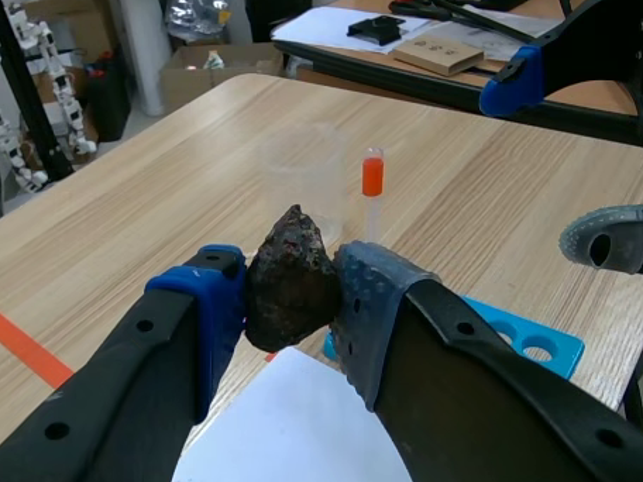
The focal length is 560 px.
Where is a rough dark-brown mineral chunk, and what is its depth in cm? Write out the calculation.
Position in the image: (292, 278)
Opposite edges: (247, 293), (329, 260)
Size in pixels = sqrt((329 - 247)^2 + (293 - 260)^2) = 88 px
Real size: about 2.3 cm
Depth = focal length * real size / size in pixels = 560 * 2.3 / 88 = 14.6 cm
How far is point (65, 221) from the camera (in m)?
0.605
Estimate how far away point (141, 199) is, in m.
0.619
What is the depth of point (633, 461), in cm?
7.0
